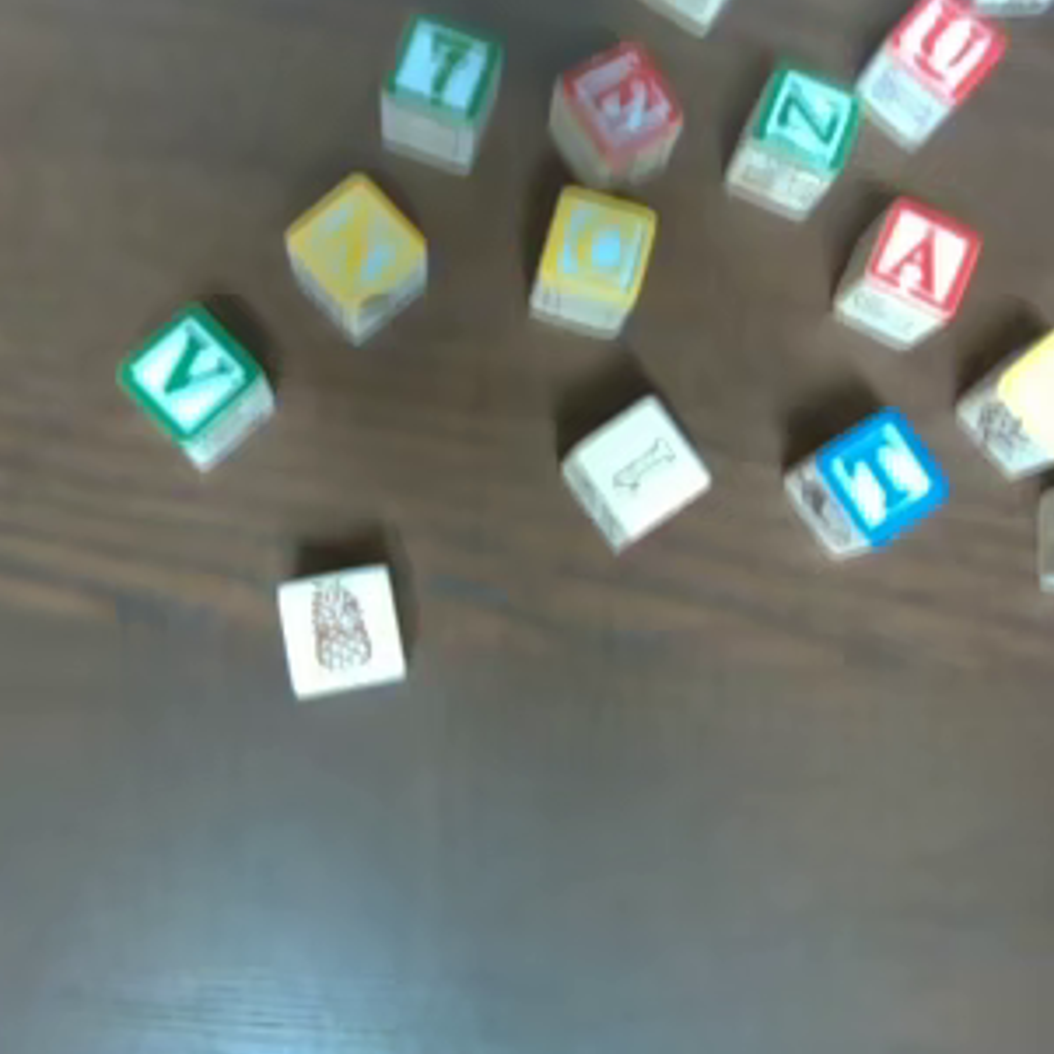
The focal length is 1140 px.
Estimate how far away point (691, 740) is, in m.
0.342
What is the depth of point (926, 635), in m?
0.354
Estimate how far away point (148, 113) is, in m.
0.363
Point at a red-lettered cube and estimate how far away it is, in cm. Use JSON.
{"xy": [915, 253], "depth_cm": 34.4}
